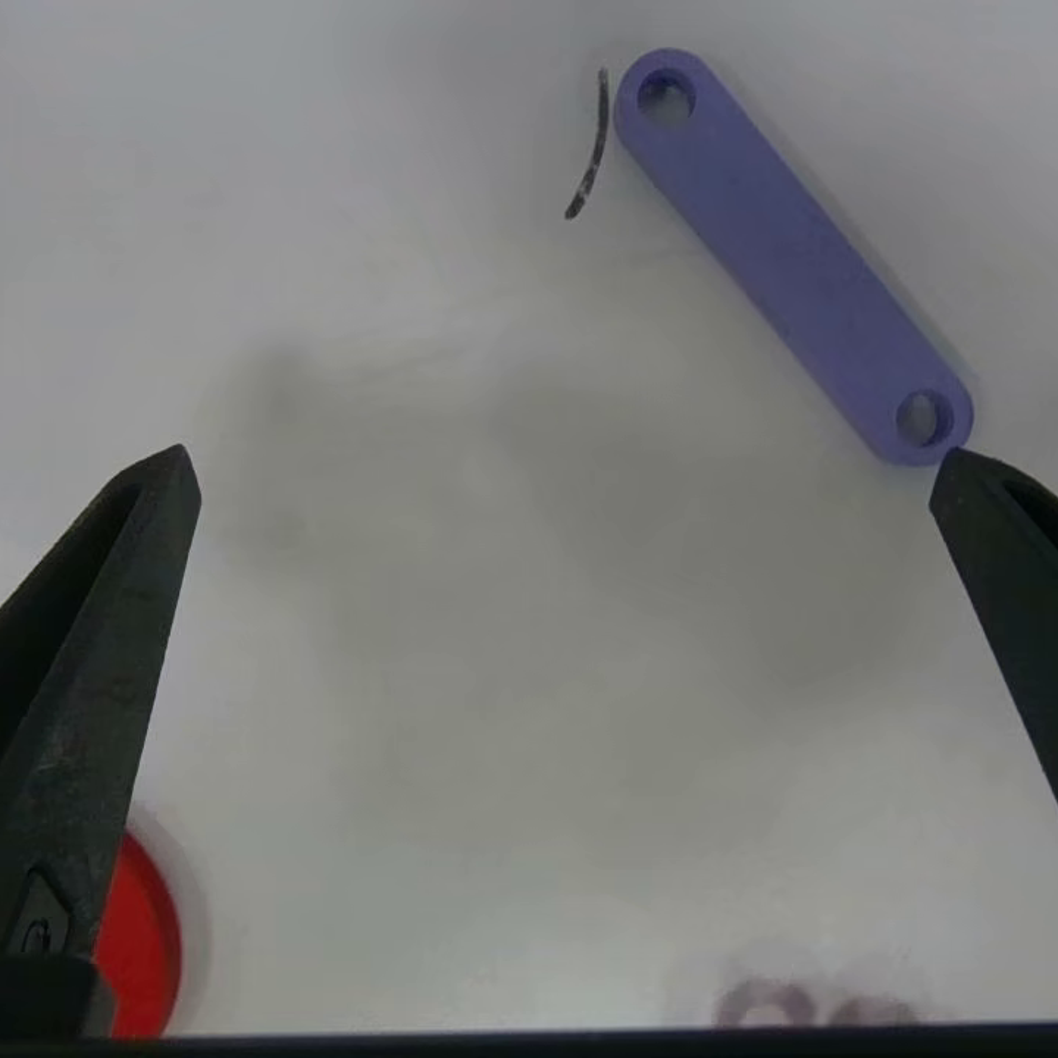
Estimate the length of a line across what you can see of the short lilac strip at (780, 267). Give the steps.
Physical size ≈ 1.9 cm
Opposite edges: (747, 296), (835, 223)
Apparent size = √((835 − 747)² + (296 − 223)²) = 114 px
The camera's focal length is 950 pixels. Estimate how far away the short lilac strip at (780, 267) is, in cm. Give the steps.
Depth = focal length × physical size / apparent size = 950 × 1.9 / 114 = 15.8 cm
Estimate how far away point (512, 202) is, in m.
0.17
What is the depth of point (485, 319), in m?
0.17
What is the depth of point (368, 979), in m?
0.18
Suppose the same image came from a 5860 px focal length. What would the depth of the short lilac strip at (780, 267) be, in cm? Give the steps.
Depth = focal length × physical size / apparent size = 5860 × 1.9 / 114 = 97.7 cm
